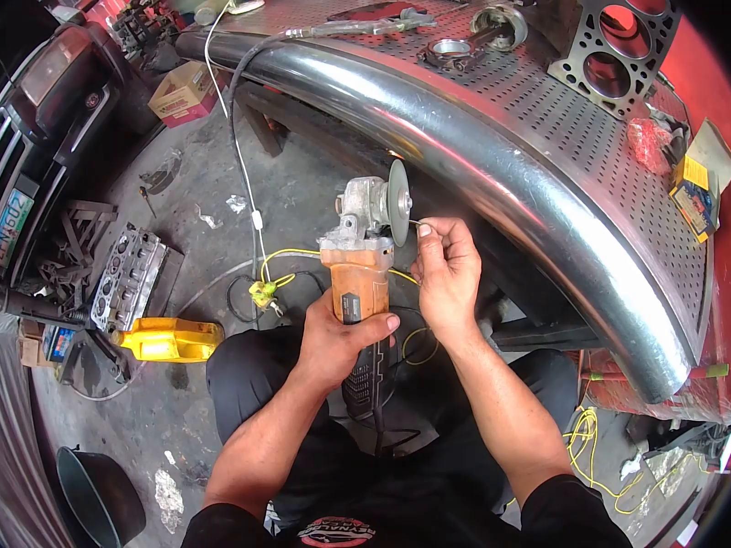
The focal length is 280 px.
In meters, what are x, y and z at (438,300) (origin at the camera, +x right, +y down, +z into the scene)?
(0.071, 0.026, 0.269)

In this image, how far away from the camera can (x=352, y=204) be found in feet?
0.813

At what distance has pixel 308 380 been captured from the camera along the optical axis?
0.879 feet

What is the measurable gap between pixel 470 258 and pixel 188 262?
3.309 ft

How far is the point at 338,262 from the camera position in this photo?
10.27 inches

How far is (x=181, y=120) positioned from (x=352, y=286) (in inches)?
61.40

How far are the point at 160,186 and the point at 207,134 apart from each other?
1.101 feet

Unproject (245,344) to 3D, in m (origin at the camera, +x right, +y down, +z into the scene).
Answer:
(-0.162, 0.095, 0.348)

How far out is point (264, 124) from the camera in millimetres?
938

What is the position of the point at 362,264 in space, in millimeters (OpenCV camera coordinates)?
(-2, -9, 253)

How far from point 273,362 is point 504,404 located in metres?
0.287

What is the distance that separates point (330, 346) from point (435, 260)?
132 millimetres

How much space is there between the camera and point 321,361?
0.267m

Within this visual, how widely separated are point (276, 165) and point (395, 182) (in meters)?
0.861

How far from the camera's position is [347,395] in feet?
1.050

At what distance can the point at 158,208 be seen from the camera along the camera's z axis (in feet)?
3.339

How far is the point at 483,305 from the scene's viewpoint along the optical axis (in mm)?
729

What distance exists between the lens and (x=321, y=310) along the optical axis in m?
0.297
